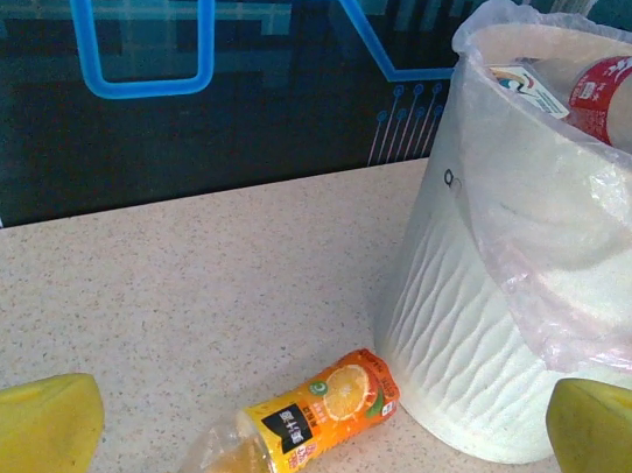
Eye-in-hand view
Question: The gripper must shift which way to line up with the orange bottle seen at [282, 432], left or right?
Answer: Left

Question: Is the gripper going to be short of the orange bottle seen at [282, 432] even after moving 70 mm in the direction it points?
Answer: Yes

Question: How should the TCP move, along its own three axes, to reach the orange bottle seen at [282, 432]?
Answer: 29 mm left, 206 mm down, 159 mm forward

